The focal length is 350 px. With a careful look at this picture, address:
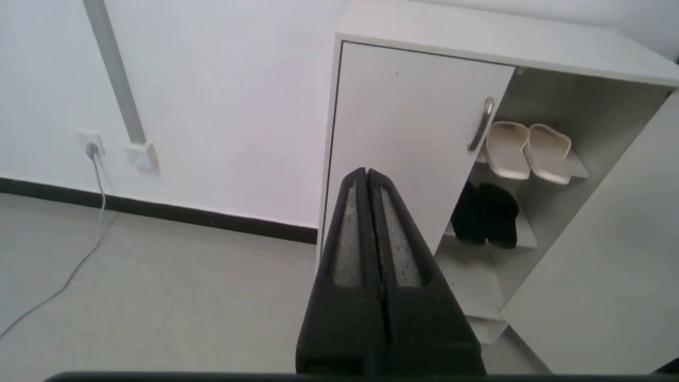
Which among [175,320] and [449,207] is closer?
[449,207]

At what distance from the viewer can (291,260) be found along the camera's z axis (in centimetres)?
90.7

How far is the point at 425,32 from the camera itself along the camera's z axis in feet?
1.37

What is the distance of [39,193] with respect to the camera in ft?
3.18

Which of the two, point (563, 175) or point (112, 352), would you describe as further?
point (112, 352)

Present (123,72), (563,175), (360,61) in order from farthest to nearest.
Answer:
(123,72) → (563,175) → (360,61)

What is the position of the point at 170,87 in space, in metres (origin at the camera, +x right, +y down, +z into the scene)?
(-0.344, -0.222, 0.713)

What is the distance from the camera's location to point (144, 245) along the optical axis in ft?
2.96

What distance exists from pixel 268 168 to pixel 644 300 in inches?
27.98

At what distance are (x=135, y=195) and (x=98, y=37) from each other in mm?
418

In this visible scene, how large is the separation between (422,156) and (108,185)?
0.85 metres

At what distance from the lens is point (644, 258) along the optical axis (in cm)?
46.9

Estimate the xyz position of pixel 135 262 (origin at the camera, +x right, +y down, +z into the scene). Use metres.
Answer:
(-0.506, 0.169, 0.867)

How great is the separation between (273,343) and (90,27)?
728 millimetres

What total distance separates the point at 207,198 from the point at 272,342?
39.6 cm

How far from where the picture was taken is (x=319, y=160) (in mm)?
782

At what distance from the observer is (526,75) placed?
61.4 centimetres

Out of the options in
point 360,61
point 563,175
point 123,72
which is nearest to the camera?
point 360,61

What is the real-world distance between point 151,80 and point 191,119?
106 mm

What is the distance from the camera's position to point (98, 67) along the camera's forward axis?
2.316 feet

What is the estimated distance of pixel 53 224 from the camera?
3.034 feet

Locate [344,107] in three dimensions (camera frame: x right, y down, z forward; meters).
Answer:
(0.009, -0.110, 0.439)

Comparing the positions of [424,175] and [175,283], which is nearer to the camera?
[424,175]
